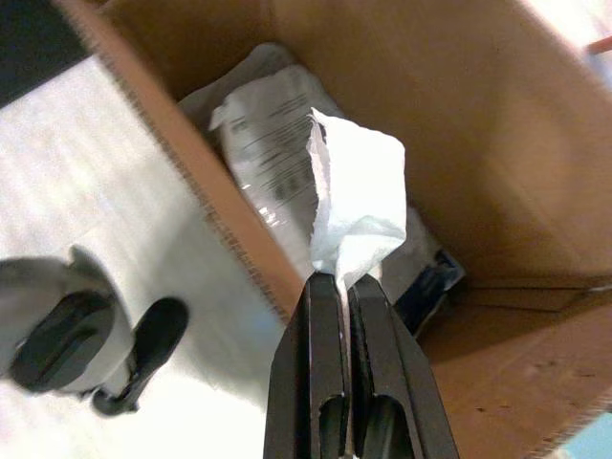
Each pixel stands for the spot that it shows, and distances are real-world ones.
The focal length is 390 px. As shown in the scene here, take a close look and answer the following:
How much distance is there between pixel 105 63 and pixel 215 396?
48.9 centimetres

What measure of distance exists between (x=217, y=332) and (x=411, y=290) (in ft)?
0.993

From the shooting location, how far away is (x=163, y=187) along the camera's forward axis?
2.019 ft

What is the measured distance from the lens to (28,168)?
624 millimetres

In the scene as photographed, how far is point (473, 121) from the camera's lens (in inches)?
10.97

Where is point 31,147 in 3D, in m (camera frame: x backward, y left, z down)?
(-0.631, 0.449, -0.127)

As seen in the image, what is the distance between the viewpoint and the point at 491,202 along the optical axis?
0.319 metres

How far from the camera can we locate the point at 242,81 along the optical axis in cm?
49.1

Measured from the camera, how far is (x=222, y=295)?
1.934 ft

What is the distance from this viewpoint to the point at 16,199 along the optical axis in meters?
0.615

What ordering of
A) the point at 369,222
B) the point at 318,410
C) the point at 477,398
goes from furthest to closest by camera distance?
the point at 477,398, the point at 369,222, the point at 318,410

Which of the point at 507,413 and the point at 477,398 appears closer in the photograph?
the point at 507,413

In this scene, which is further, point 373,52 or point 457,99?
point 373,52

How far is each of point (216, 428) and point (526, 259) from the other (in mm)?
467

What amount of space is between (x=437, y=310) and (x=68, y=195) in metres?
0.574

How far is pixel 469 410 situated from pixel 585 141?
0.563 ft

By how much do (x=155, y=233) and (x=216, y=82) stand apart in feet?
0.835

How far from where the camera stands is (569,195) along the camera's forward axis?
0.247 metres

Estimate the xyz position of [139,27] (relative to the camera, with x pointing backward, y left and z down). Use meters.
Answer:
(-0.352, 0.152, -0.181)

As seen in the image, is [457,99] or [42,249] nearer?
[457,99]

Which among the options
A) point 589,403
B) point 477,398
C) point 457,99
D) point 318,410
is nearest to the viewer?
point 318,410

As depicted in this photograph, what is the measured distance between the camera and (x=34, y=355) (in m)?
0.266

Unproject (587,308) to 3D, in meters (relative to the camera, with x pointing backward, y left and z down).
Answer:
(-0.250, -0.182, 0.054)
